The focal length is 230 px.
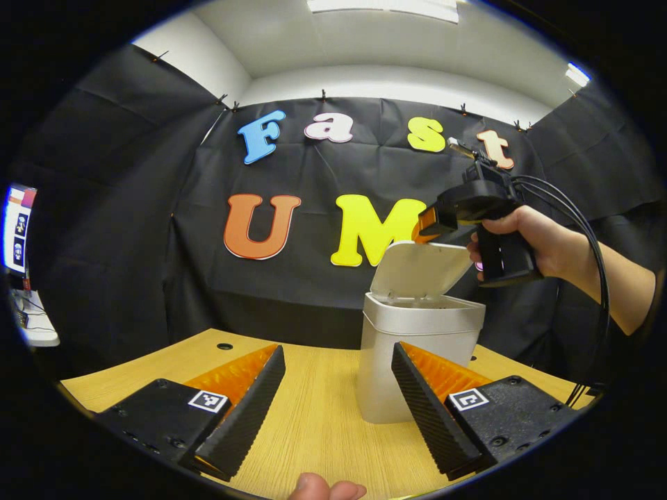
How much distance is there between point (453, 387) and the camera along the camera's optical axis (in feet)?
0.26

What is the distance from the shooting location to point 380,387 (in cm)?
27.7

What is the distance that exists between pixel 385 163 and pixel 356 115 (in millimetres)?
343

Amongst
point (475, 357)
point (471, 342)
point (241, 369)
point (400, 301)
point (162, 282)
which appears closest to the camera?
point (241, 369)

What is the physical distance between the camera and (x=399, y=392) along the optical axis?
0.879 feet

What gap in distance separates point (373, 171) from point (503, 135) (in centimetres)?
84.3

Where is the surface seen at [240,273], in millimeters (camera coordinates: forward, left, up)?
(726, 326, -91)

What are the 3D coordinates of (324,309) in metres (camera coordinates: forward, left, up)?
(0.691, 0.031, -0.217)

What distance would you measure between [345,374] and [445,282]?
36.9 centimetres

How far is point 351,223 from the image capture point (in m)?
0.76

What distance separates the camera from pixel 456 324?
10.53 inches

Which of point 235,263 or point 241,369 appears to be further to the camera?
point 235,263

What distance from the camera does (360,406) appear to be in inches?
13.11

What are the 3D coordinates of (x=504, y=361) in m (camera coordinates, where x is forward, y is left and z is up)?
(0.479, -0.568, -0.420)

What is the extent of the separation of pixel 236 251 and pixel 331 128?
2.345 feet

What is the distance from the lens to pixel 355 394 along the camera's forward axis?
39.4cm

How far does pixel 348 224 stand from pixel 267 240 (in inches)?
11.57

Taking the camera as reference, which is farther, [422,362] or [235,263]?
[235,263]

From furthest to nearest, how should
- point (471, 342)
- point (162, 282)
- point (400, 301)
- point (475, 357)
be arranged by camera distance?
1. point (162, 282)
2. point (475, 357)
3. point (400, 301)
4. point (471, 342)

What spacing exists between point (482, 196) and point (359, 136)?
82.1 centimetres

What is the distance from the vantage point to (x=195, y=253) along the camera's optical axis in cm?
73.1

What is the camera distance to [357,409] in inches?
13.38
